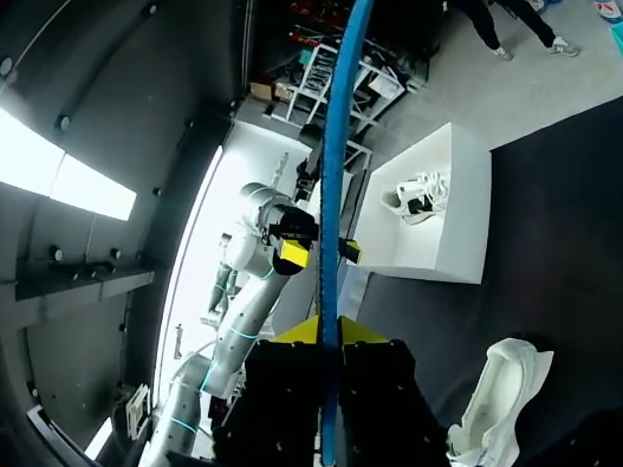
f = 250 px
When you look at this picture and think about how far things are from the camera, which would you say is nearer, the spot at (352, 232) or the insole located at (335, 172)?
insole located at (335, 172)

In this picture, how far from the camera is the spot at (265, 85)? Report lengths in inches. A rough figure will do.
155

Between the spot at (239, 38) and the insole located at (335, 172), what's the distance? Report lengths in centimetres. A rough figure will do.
440

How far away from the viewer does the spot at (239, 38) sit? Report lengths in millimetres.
2967

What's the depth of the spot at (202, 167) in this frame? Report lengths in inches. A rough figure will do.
174

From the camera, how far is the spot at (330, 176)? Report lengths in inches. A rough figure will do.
3

